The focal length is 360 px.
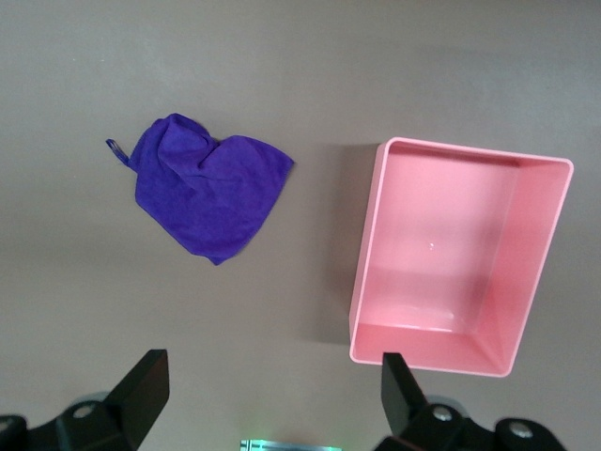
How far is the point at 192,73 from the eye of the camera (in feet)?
1.732

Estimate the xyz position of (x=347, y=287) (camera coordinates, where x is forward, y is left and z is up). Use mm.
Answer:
(611, -76, -102)

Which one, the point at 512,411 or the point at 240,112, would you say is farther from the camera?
the point at 512,411

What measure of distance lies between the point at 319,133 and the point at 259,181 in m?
0.116

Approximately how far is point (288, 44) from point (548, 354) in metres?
0.682

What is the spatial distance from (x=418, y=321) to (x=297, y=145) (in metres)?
0.361

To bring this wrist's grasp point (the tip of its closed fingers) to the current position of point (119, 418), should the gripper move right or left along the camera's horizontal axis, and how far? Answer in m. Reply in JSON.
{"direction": "left", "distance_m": 0.046}

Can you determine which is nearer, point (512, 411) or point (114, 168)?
point (114, 168)

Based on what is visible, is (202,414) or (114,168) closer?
(114,168)

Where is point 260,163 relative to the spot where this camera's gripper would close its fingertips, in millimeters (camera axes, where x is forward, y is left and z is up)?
(383, 53, 154)

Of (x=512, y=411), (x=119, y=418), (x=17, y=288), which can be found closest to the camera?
(x=119, y=418)

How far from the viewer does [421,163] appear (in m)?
0.556

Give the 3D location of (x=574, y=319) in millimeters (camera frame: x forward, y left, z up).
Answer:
(625, -471, -161)

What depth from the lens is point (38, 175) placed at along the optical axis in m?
0.566

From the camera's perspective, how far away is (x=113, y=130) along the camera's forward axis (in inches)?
21.61

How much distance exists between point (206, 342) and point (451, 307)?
0.430 meters

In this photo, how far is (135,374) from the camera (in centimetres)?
12.7

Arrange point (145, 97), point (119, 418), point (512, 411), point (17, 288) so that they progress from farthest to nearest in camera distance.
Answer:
point (512, 411) → point (17, 288) → point (145, 97) → point (119, 418)

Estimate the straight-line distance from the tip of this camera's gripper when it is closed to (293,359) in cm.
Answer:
51.7

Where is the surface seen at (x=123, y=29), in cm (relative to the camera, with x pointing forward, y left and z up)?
(51.2, 25.5, 28.1)

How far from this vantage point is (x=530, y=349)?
64.0cm

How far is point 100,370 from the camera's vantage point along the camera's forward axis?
0.658 m

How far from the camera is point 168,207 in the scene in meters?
0.572

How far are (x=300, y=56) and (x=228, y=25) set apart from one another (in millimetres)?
109

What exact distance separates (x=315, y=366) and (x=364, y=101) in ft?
1.506

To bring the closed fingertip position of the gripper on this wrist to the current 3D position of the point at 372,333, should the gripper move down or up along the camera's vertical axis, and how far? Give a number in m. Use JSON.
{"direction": "down", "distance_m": 0.116}

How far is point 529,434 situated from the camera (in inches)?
3.62
